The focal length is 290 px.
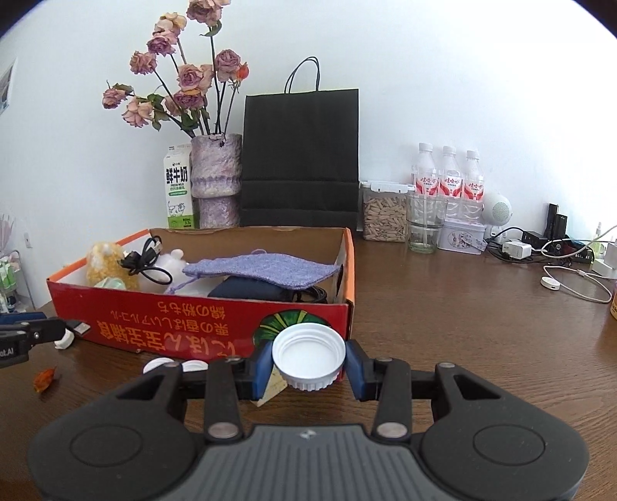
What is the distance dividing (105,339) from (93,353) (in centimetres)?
2.2

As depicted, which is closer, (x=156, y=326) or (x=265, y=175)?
(x=156, y=326)

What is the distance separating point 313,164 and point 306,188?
0.172 ft

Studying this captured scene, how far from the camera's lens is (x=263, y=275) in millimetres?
238

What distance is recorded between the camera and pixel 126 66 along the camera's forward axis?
0.602 metres

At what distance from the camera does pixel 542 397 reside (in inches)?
6.77

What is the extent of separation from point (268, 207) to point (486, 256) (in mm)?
487

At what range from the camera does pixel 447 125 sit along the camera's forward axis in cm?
57.2

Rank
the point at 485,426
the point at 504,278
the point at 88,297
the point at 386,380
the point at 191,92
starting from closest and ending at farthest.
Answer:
1. the point at 485,426
2. the point at 386,380
3. the point at 88,297
4. the point at 504,278
5. the point at 191,92

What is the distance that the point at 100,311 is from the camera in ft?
0.717

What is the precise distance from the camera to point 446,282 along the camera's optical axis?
1.330 feet

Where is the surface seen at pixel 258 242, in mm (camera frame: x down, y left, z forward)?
(-53, 75, 419)

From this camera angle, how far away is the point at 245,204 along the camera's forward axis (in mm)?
618

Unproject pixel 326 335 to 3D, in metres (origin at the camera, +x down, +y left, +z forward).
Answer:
(0.029, -0.009, 0.144)

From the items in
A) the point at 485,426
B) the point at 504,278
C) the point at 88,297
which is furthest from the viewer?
the point at 504,278

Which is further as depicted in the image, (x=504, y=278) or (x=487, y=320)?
(x=504, y=278)

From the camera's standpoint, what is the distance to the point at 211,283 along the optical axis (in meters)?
0.272

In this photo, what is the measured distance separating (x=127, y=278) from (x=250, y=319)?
7.59 inches

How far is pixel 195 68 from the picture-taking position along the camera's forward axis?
0.423 meters

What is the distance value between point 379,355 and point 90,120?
1.157 meters

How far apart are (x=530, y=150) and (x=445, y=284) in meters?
0.542

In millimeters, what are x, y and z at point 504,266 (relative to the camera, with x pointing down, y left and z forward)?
(-23, -388, 475)

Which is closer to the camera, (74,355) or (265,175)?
(74,355)
